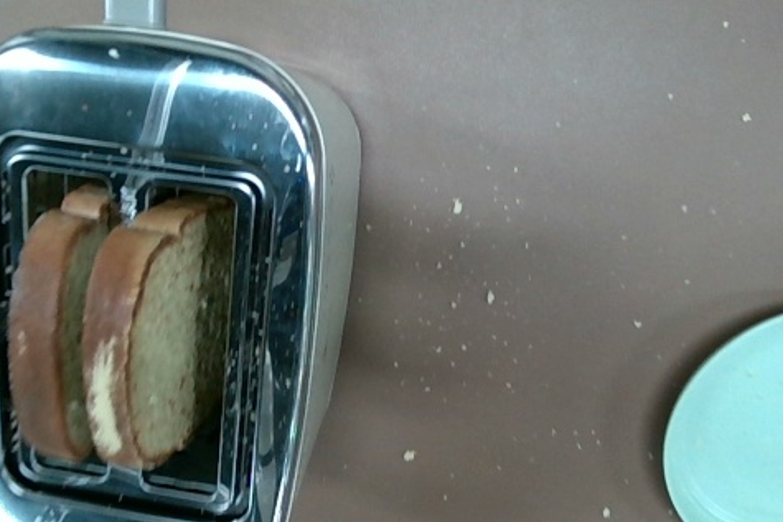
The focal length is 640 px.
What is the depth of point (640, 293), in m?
0.42
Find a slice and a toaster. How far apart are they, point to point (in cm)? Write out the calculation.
Slice: pixel (160, 287), depth ~ 23.6 cm
Toaster: pixel (134, 107), depth ~ 23.9 cm
Offset in the image plane ~ 6.9 cm
Depth offset = 23.9 - 23.6 = 0.3 cm
Straight-line distance = sqrt(offset in the image plane**2 + depth offset**2) = sqrt(6.9**2 + 0.3**2) = 6.9 cm
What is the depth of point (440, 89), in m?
0.40
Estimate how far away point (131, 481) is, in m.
0.29
